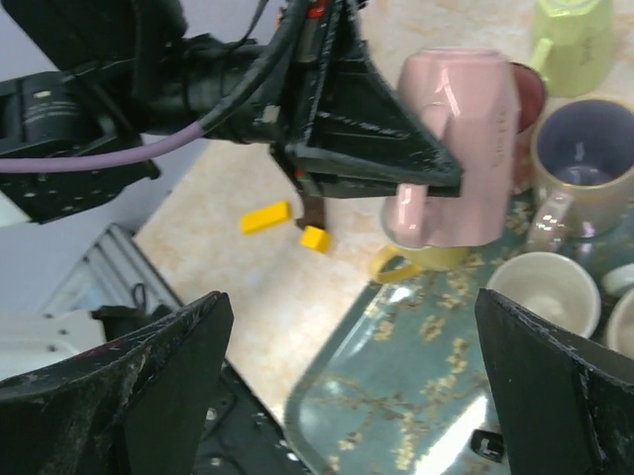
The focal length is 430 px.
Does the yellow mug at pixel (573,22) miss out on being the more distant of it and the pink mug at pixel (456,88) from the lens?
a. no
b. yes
a.
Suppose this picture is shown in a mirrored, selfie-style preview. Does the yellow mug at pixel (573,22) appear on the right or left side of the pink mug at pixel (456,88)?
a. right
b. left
b.
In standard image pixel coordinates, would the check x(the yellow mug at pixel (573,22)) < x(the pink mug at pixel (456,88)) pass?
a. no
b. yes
a.
